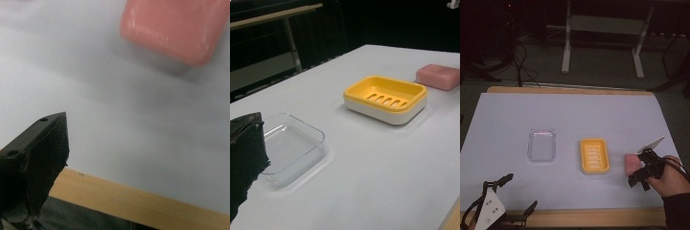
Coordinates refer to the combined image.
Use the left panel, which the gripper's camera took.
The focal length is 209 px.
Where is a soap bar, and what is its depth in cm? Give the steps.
Position in the image: (178, 26)
Endpoints: (121, 32), (221, 32)
Size in the image = 221 - 121 = 100 px
True size ~ 5.3 cm
Distance from the camera = focal length * true size / size in the image = 209 * 5.3 / 100 = 11.1 cm
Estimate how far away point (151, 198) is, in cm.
16.7
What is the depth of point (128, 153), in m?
0.159
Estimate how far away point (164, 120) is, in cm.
15.0
